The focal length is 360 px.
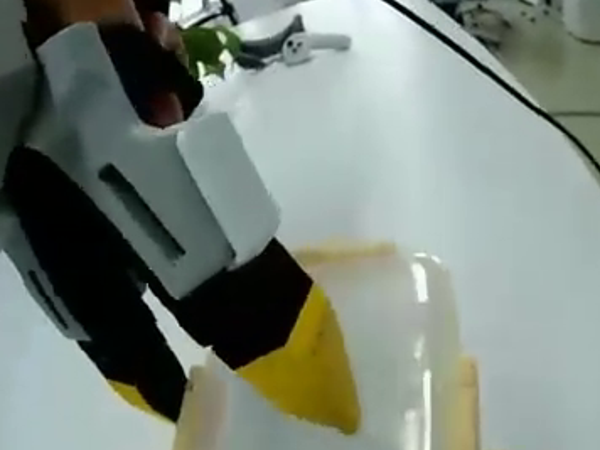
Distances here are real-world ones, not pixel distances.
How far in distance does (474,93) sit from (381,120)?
0.410 ft

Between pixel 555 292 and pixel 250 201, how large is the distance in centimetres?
20.5

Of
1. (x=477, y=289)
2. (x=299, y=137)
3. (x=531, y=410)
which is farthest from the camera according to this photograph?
(x=299, y=137)

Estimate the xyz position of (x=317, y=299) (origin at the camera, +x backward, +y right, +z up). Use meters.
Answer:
(-0.083, 0.004, -0.017)

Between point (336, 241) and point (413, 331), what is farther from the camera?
point (336, 241)

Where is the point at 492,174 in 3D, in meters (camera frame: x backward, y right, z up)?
(-0.272, 0.161, 0.049)

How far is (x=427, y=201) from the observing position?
0.273 m

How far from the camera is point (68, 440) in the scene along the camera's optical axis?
228 millimetres

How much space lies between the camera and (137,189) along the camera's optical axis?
0.220 feet

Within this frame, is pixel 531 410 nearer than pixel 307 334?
No

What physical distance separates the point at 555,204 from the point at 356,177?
0.574ft

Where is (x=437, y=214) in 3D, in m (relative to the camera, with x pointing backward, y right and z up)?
(-0.259, 0.104, 0.010)

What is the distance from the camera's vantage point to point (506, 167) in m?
0.272

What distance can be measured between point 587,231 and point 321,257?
20.2 cm

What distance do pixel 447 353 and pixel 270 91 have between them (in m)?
0.516

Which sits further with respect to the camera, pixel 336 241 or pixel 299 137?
pixel 299 137

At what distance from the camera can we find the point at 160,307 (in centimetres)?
29.5

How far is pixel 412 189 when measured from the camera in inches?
11.36

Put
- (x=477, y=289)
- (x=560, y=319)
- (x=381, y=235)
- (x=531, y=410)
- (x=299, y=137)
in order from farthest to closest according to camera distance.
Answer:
(x=299, y=137)
(x=381, y=235)
(x=477, y=289)
(x=560, y=319)
(x=531, y=410)

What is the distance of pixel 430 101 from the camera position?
389 millimetres

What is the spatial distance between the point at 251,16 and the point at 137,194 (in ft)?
16.322

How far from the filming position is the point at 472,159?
0.292m

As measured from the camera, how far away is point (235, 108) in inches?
22.60
